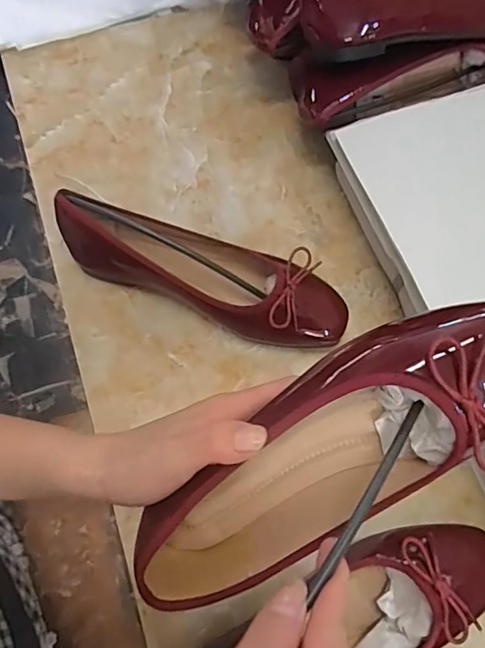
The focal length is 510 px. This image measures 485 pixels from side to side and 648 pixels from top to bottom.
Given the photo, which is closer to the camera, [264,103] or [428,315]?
[428,315]

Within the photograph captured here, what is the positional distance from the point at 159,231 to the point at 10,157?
0.706 feet

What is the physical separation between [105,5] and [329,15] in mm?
290

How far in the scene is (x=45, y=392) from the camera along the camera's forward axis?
45.1 cm

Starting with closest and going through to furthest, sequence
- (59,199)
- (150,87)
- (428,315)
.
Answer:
1. (428,315)
2. (59,199)
3. (150,87)

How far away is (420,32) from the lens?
45.0 centimetres

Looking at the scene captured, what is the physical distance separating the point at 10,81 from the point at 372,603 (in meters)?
0.610

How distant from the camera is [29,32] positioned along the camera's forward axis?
0.578m

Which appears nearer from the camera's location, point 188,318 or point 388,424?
point 388,424

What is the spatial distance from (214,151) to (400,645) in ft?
1.518

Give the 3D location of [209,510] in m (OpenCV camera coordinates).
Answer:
(-0.020, 0.112, 0.305)

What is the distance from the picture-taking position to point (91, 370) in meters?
0.449

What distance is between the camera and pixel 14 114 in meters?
0.560

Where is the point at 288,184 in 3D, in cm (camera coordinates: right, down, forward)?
(4.6, -14.0, 51.7)

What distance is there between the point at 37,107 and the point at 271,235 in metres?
0.283

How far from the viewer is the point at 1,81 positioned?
1.942 ft

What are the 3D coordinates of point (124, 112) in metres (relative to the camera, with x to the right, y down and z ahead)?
(-0.121, -0.218, 0.547)

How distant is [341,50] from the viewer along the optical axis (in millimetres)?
457

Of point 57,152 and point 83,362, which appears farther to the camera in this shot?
point 57,152

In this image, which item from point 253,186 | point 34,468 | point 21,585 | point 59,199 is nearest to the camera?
point 34,468

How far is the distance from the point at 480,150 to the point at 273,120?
0.700 ft

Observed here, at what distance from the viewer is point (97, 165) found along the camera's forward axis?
526 mm

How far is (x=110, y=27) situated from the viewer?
23.35 inches
